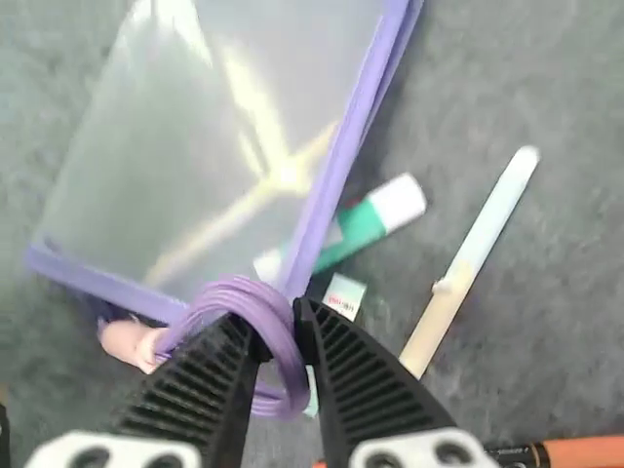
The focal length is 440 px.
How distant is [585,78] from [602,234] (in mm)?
82

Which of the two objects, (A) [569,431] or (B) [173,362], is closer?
(B) [173,362]

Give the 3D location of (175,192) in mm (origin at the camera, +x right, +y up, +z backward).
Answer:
(-75, 22, -226)

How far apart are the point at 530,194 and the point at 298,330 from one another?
152 mm

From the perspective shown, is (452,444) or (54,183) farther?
(54,183)

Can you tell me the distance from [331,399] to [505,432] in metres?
0.141

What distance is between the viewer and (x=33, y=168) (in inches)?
9.15

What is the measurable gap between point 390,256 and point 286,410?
0.343 feet

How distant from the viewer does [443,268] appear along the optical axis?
0.695 ft

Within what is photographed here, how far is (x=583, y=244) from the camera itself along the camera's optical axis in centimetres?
21.1

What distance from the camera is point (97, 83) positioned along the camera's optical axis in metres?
0.240

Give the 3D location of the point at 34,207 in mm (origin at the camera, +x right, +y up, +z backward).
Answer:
(-148, 14, -228)

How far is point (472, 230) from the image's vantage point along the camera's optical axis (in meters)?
0.209

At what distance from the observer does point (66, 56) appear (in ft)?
0.802

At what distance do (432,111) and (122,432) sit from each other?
0.202 meters

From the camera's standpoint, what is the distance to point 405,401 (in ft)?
0.293

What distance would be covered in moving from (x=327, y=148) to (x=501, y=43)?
10.9cm

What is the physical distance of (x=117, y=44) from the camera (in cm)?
24.4

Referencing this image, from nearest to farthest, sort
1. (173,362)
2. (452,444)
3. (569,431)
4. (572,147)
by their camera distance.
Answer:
(452,444)
(173,362)
(569,431)
(572,147)

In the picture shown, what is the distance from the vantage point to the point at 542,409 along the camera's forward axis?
0.644ft

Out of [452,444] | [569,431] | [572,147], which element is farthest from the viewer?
[572,147]

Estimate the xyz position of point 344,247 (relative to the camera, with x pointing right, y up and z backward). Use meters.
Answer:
(0.011, -0.006, -0.207)
